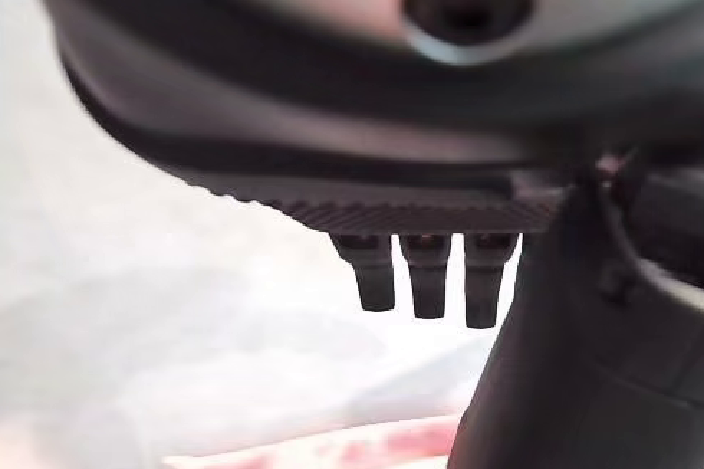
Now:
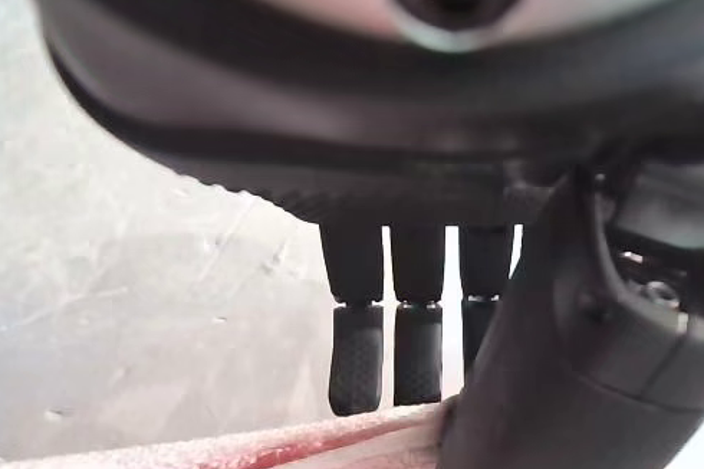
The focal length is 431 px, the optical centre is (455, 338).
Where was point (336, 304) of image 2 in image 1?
moved
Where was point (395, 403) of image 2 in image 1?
moved
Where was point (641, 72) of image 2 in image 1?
on the gripper
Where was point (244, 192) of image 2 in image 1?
moved
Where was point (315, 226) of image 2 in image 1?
moved
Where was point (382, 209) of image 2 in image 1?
on the gripper
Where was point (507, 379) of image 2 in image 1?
moved
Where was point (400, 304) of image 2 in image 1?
moved
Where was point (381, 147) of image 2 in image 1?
on the gripper
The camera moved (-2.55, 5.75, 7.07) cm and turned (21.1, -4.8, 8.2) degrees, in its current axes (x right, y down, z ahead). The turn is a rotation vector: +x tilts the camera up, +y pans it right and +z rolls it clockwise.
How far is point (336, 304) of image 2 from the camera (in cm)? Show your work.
Match in image 1: it moved, so can't triangulate
Depth ≈ 5.3 cm
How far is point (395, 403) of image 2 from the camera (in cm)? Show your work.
Match in image 1: it moved, so can't triangulate
Depth ≈ 6.4 cm
